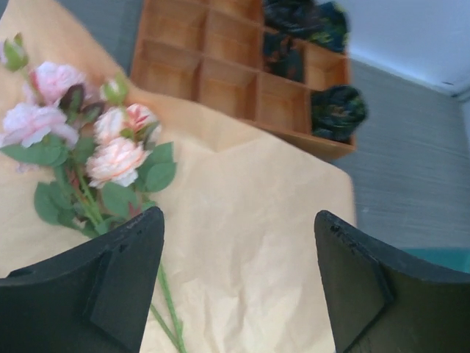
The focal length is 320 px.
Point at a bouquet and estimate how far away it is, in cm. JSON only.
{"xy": [73, 132], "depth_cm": 33.4}
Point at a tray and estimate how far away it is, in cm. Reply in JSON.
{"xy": [198, 64], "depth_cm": 44.2}
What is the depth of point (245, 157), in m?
0.435
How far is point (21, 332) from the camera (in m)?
0.057
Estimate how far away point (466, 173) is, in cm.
69.0
